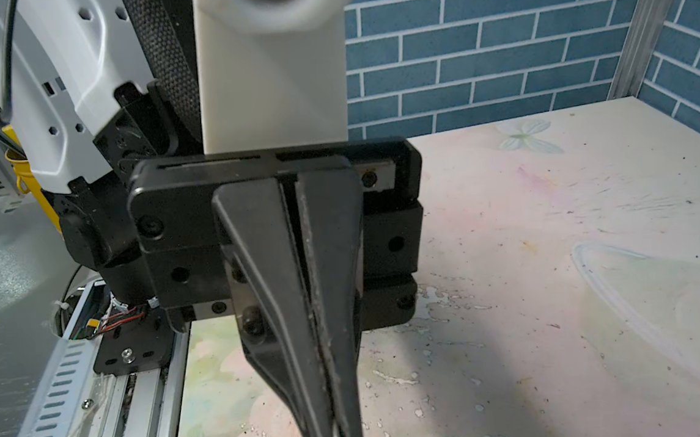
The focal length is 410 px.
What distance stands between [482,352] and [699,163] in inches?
16.90

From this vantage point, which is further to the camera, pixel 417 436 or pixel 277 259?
pixel 417 436

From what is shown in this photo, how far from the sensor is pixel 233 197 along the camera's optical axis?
0.389 ft

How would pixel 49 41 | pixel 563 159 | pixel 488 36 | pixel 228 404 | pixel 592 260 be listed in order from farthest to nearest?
1. pixel 488 36
2. pixel 563 159
3. pixel 592 260
4. pixel 228 404
5. pixel 49 41

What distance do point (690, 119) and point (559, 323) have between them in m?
0.502

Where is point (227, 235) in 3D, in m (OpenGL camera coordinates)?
(-0.034, -0.005, -0.115)

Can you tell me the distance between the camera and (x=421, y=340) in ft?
1.226

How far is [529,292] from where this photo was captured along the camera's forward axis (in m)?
0.411

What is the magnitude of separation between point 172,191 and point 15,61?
24.2 centimetres

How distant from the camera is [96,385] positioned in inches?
14.19

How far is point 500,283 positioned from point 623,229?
16.6cm

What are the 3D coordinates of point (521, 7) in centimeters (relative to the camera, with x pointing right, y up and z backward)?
(26.0, 29.2, -68.9)

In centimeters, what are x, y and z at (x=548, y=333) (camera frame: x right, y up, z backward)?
(18.0, -10.0, -37.0)

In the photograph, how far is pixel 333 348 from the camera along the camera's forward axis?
9.5 cm

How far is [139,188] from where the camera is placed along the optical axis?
0.123 meters

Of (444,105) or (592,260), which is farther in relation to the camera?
(444,105)

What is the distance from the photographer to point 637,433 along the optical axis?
0.293m

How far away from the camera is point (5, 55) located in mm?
262

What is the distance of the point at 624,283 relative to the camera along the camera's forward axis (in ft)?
1.349

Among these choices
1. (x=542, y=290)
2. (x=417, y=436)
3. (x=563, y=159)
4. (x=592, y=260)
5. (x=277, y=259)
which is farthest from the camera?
(x=563, y=159)

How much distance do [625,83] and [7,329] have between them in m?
0.964

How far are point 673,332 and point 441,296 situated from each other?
201 millimetres

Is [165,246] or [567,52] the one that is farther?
[567,52]
